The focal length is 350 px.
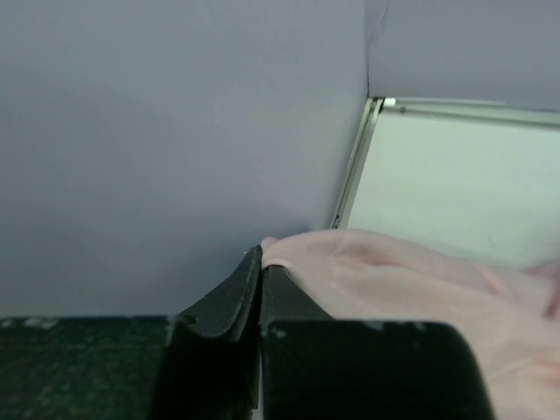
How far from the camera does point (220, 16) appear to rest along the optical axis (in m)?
0.200

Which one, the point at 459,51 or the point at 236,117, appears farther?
the point at 459,51

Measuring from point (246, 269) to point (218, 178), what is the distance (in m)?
0.138

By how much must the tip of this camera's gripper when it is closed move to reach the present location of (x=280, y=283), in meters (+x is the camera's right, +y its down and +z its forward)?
(0.005, 0.003, -0.051)

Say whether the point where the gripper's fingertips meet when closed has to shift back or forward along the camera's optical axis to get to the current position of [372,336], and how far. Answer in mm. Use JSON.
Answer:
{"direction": "back", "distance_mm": 118}

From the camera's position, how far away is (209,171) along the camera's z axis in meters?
0.227

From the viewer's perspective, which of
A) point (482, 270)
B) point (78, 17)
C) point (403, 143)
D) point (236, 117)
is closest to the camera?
point (78, 17)

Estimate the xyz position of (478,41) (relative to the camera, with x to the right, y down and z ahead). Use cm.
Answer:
(25.7, -22.6, 44.3)

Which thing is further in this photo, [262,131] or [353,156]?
[353,156]

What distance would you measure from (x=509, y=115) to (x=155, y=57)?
545 mm

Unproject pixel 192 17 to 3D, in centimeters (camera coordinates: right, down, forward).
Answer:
(-4.7, -10.4, 18.0)

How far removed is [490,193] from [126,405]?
21.72 inches

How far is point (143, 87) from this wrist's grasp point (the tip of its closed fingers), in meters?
0.099

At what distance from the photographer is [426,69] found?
1.675ft

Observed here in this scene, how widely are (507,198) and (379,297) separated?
0.266m

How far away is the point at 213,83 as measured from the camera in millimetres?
209

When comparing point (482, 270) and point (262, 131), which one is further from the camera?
point (482, 270)

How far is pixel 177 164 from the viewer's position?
0.196 metres

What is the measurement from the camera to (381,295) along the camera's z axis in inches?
14.07

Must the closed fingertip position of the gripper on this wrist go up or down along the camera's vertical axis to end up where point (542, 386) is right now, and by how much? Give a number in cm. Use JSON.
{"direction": "down", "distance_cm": 15.8}

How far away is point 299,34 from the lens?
0.304 meters

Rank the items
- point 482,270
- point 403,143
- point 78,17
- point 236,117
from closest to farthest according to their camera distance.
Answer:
point 78,17 → point 236,117 → point 482,270 → point 403,143

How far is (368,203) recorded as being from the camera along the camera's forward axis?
20.58 inches

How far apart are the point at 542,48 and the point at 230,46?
42.7 cm

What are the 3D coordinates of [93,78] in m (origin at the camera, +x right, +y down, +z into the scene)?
(-0.076, -0.055, 0.137)

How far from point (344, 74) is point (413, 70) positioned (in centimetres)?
14.2

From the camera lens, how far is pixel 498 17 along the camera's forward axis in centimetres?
40.8
